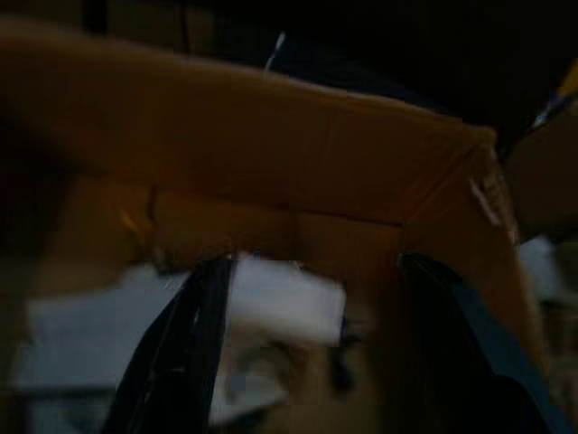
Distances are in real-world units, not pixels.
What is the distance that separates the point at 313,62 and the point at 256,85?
0.08 m

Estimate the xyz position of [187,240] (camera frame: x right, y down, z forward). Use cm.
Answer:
(-11.3, 3.0, 40.5)

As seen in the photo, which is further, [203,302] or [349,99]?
[349,99]

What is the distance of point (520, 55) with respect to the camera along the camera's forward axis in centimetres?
29.1

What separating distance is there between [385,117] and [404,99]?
0.04 m

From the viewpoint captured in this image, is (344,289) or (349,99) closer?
(349,99)

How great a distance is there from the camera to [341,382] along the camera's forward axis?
0.35 metres

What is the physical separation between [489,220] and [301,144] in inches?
6.65

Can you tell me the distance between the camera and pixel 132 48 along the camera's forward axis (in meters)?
0.26

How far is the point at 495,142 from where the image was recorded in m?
0.31

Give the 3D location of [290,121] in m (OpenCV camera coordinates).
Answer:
(0.001, -0.077, 0.308)

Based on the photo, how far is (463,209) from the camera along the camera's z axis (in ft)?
1.08

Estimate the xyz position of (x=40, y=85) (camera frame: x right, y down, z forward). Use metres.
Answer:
(-0.191, -0.098, 0.279)

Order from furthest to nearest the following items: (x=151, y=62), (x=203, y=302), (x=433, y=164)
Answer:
(x=433, y=164), (x=151, y=62), (x=203, y=302)

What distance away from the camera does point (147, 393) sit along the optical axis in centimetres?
6.4

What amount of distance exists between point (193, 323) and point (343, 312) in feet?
1.08

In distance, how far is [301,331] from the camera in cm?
30.9

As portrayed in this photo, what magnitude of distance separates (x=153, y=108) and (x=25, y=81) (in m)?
0.09

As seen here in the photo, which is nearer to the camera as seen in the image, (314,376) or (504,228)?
(504,228)

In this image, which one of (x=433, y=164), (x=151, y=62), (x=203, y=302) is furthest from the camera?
(x=433, y=164)

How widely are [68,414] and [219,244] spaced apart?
0.649 feet

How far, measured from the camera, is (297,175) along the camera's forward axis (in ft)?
1.21

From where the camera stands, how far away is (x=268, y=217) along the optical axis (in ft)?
1.41
